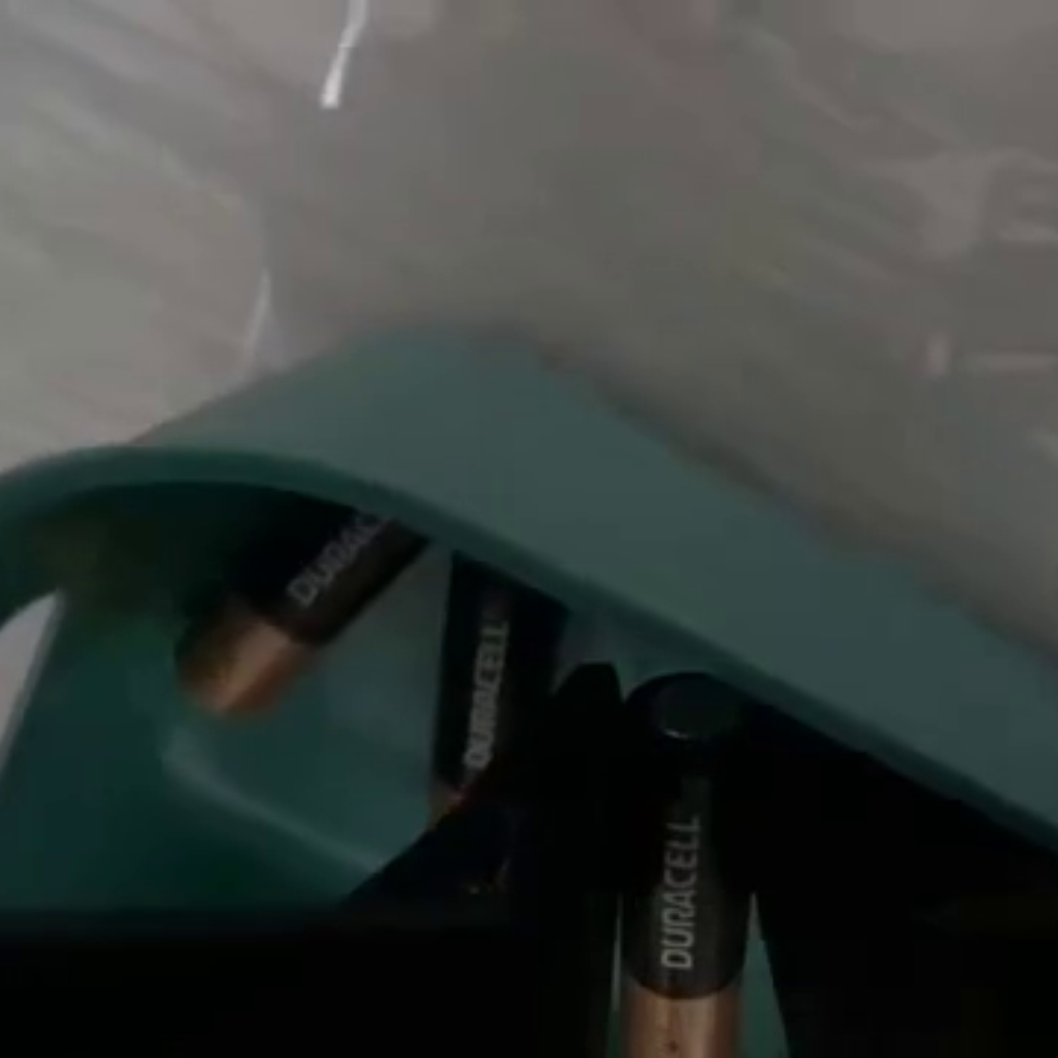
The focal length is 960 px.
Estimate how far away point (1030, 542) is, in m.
0.115
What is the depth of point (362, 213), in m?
0.104
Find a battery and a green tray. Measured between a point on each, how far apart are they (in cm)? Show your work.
Battery: at (312, 577), depth: about 10.9 cm
Green tray: at (157, 806), depth: about 12.8 cm
Gap in the image plane: about 4.2 cm
Depth gap = 12.8 - 10.9 = 1.9 cm
Total distance = sqrt(gap in the image plane^2 + depth gap^2) = sqrt(4.2^2 + 1.9^2) = 4.6 cm
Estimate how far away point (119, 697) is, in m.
0.120
